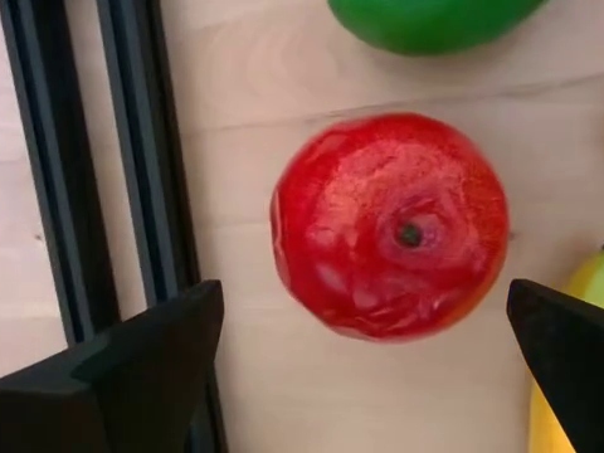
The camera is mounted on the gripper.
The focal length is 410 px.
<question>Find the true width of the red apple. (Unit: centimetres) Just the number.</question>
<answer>6.8</answer>
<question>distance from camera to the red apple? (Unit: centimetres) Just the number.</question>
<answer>10.9</answer>
